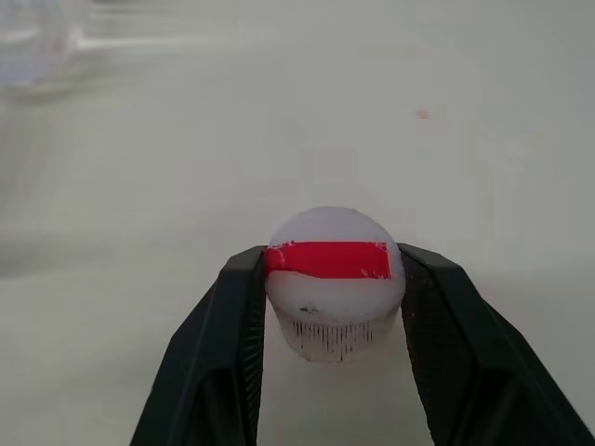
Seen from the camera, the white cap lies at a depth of 3.1 in.
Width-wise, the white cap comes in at 1.3 in.
